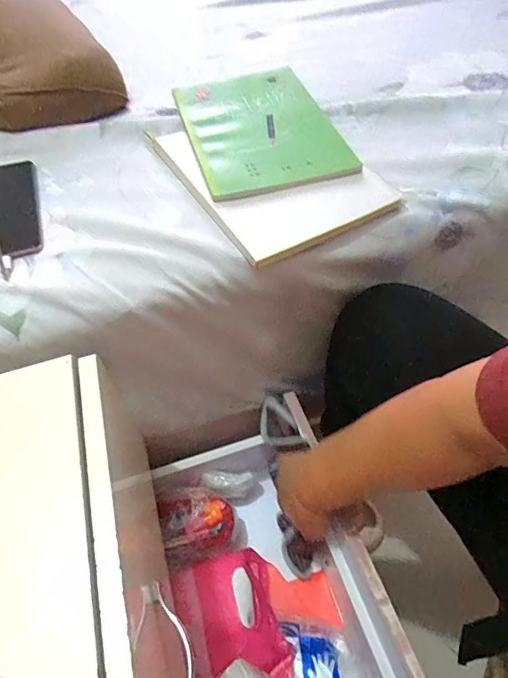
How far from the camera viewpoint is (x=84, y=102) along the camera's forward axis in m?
0.575

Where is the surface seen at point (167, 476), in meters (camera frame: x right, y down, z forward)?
(-0.110, 0.175, 0.559)

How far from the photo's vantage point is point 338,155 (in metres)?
0.492

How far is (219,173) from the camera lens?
49.3 centimetres

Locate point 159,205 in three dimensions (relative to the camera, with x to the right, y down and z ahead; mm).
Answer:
(-105, -147, 483)

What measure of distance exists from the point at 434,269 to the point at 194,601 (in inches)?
18.40

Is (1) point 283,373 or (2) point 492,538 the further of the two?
(1) point 283,373

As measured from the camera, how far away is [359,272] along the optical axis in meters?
0.475

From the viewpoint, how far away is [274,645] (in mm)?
486

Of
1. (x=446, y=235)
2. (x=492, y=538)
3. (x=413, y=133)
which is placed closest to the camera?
(x=492, y=538)

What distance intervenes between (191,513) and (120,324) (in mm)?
258

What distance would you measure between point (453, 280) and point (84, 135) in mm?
493

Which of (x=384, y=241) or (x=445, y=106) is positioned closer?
(x=384, y=241)

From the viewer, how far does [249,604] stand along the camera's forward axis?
0.491 meters

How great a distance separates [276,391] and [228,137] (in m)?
0.327

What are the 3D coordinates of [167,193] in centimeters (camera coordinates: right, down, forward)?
(-9.8, -16.5, 49.5)

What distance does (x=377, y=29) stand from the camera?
77.0 cm

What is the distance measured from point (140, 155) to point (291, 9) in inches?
19.93

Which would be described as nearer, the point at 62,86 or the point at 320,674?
the point at 320,674

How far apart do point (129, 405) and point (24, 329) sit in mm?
144

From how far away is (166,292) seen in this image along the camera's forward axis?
0.427m

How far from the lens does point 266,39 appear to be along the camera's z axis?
0.729 m

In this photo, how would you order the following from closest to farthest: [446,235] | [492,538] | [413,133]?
[492,538] < [446,235] < [413,133]
